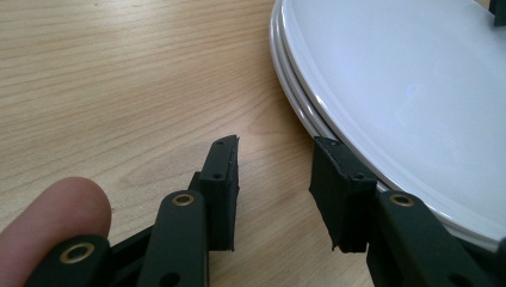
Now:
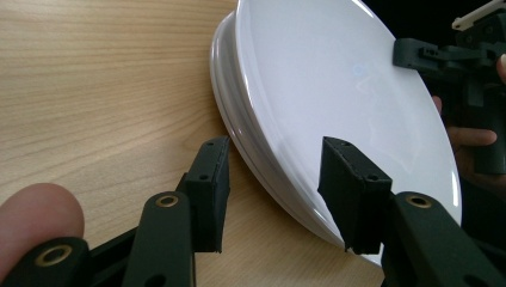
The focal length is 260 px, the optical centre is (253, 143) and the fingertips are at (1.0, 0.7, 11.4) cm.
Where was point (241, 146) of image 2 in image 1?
[310, 125]
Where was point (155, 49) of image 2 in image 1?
[215, 37]
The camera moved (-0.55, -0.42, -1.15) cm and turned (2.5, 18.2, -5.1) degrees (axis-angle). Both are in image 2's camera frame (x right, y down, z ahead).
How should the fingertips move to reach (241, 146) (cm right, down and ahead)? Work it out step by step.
Same point in image 1: (310, 125)
Lens distortion: small
Corrected for the turn = (310, 125) rotated by (-2.5, -18.2, 5.1) degrees = (227, 138)
Parallax in x = 227 - 241 = -14 px
Pixels from centre = 227 - 253 = -26 px
Depth = (focal length × move right - pixels from centre × move ahead) / parallax = (260 × (-0.55) - (-26) × (-1.15)) / (-14) = (-143 - 29.9) / (-14) = -172.9 / (-14) = 12.3 cm
Right of the camera = (x - centre x) × depth / focal length = (241 - 253) × 12.3 / 260 = -0.6 cm
Down from the camera = (y - centre y) × depth / focal length = (146 - 143) × 12.3 / 260 = 0.1 cm
Offset = (right, down, depth) - fingertips = (-0.6, 0.1, 12.3) - (1.0, 0.7, 11.4) = (-1.6, -0.6, 0.9) cm
Between the fingers? maybe
